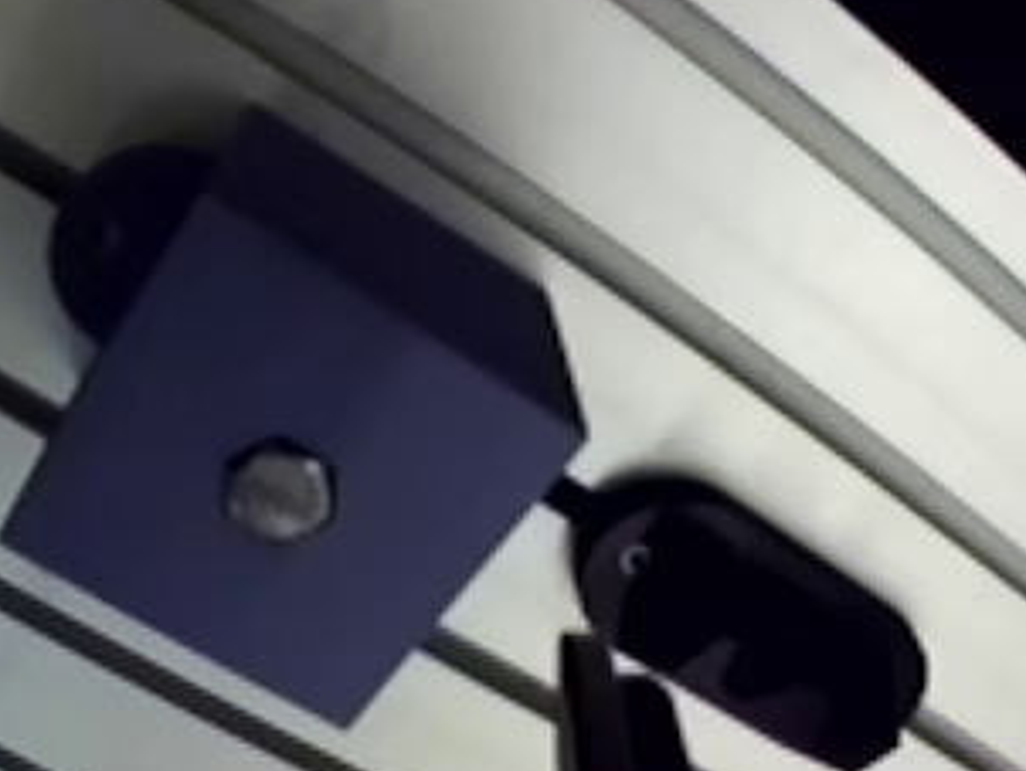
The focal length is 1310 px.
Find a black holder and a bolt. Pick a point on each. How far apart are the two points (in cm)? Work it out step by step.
Black holder: pixel (752, 623), depth ~ 28.6 cm
Bolt: pixel (280, 494), depth ~ 21.7 cm
Difference in the image plane ~ 9.9 cm
Depth difference = 28.6 - 21.7 = 6.9 cm
Total distance = sqrt(difference in the image plane**2 + depth difference**2) = sqrt(9.9**2 + 6.9**2) = 12.1 cm
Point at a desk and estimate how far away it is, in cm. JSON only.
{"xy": [874, 351], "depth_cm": 28.5}
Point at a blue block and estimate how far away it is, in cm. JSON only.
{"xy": [358, 351], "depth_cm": 20.6}
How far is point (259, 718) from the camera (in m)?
0.334
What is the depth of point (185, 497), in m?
0.217
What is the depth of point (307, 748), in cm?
33.9
